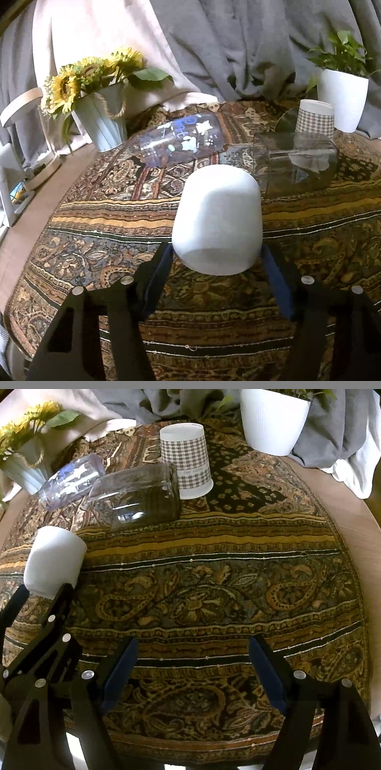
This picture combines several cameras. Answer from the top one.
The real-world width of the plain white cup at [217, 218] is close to 5.9 cm.
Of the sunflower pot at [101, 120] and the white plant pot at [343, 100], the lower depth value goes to the white plant pot.
